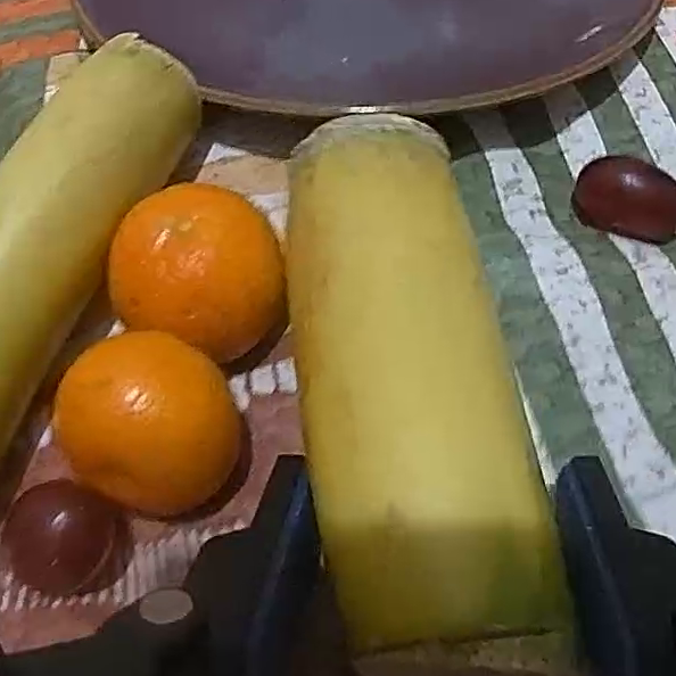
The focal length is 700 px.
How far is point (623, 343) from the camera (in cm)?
14.2
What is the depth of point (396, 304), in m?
0.113
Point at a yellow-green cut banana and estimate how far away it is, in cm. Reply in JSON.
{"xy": [409, 385], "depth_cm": 10.5}
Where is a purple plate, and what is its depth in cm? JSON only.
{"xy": [369, 21], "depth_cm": 19.4}
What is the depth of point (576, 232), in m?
0.162
